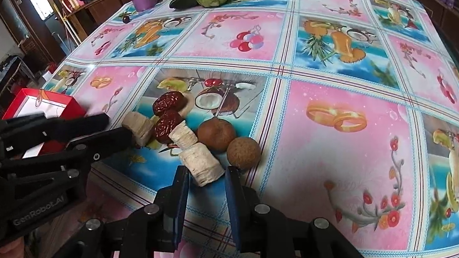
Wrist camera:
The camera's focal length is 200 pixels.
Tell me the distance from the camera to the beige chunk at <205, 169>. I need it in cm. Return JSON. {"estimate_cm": 11.7}
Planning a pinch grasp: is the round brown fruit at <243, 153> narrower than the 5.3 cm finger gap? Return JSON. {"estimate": true}
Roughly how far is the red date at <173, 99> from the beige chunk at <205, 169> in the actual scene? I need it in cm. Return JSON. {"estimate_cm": 7.8}
